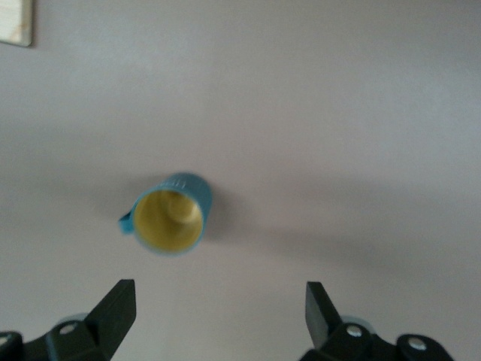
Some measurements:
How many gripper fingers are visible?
There are two gripper fingers visible.
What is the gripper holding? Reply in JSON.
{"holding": null}
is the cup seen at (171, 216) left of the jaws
Yes
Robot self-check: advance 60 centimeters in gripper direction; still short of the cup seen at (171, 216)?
No
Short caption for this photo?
Blue mug with yellow interior
